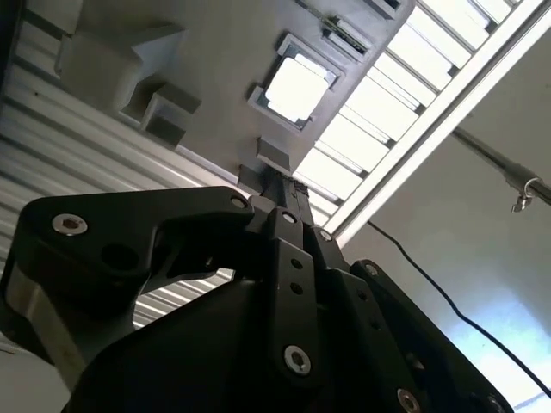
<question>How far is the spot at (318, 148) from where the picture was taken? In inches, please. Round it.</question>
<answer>13 inches</answer>
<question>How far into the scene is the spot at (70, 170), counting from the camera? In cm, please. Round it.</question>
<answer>34 centimetres</answer>
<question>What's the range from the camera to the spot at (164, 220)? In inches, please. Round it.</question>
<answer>3 inches</answer>
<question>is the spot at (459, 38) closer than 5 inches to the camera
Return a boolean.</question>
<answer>False</answer>
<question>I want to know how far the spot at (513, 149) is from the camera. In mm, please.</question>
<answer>1219 millimetres</answer>
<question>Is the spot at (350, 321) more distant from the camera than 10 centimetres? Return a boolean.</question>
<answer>False</answer>
